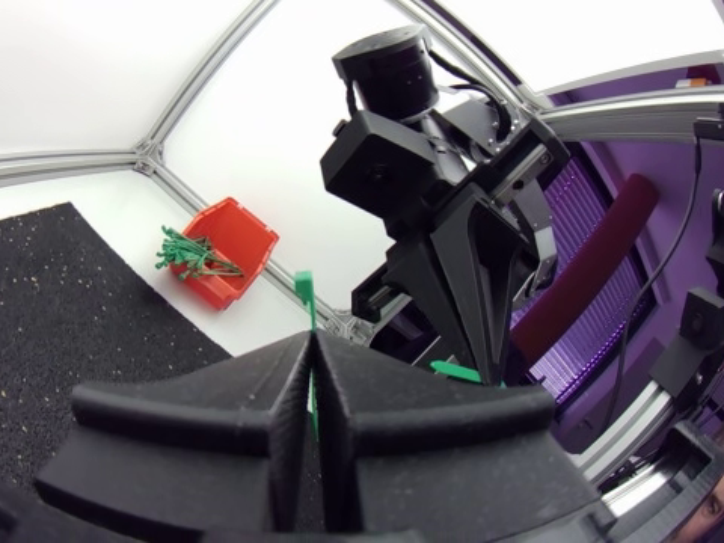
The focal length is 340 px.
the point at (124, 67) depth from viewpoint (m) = 0.442
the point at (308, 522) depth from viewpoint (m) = 0.337
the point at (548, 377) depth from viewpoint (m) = 3.189
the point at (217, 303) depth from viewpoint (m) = 0.558
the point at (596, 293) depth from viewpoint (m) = 2.146
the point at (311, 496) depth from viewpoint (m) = 0.378
